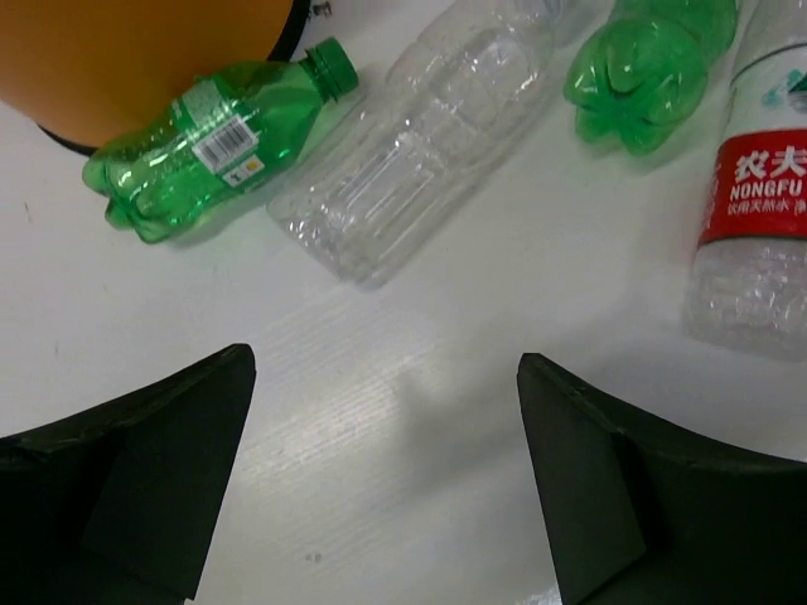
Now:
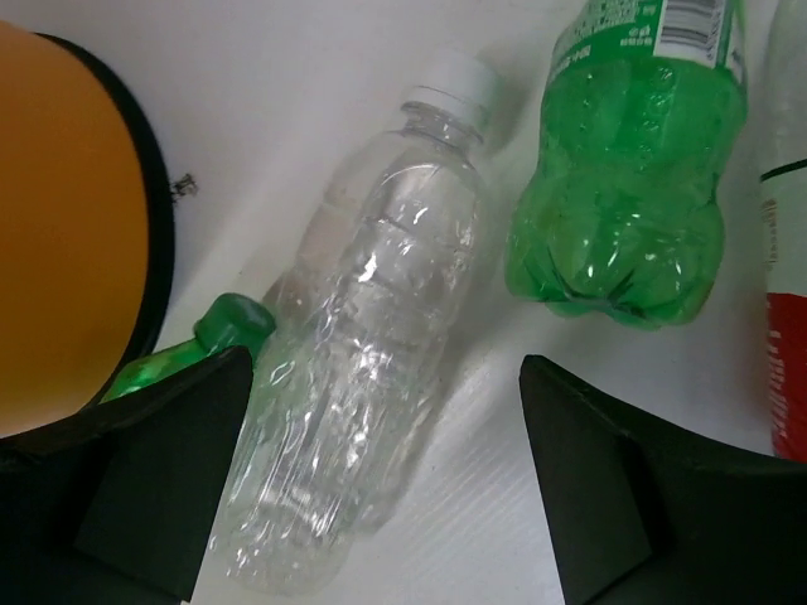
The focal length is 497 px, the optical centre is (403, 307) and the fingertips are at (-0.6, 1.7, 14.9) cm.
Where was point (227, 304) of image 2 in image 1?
[334, 45]
